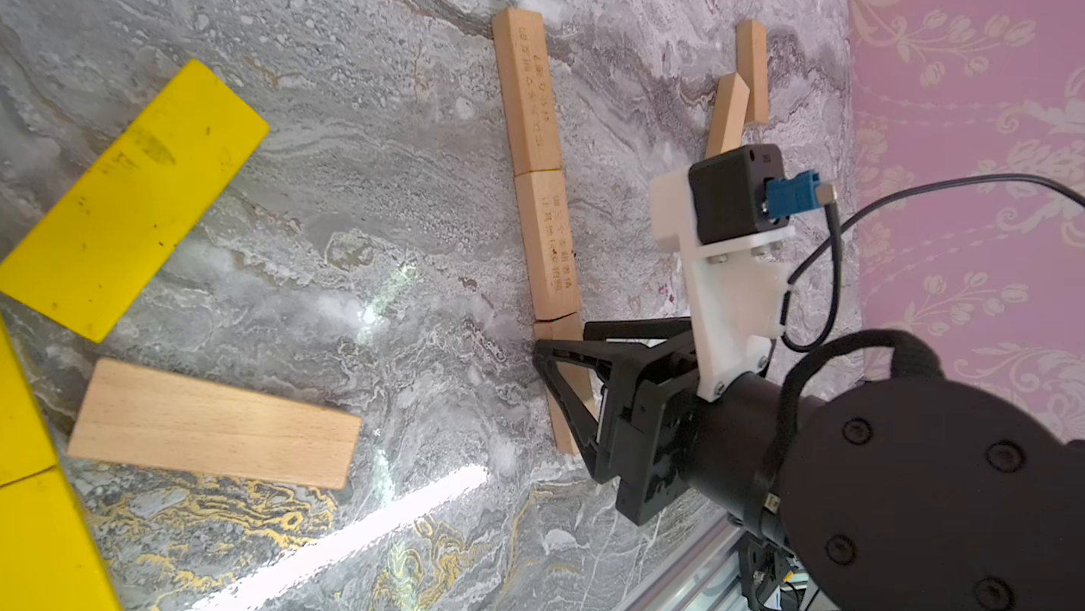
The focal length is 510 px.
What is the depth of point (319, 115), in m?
0.211
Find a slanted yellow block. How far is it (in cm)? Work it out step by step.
Position in the image: (87, 257)
Opposite edges: (41, 313), (239, 97)
Span in pixels = √((239 - 41)² + (313 - 97)²) = 293 px
True span ≈ 8.9 cm
Distance = focal length × true span / span in pixels = 510 × 8.9 / 293 = 15.5 cm
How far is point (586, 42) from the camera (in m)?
0.311
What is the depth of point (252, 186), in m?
0.196
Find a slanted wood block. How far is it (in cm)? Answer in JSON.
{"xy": [751, 37], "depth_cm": 41.6}
